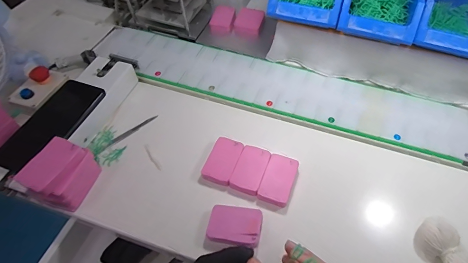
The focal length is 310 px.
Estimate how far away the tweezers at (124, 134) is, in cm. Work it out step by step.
Opposite edges: (96, 152), (157, 115)
True size parallel to the image plane ≈ 12.1 cm
Apparent size = √((157 - 96)² + (152 - 115)²) = 71 px
Depth = focal length × true size / apparent size = 310 × 12.1 / 71 = 52.8 cm
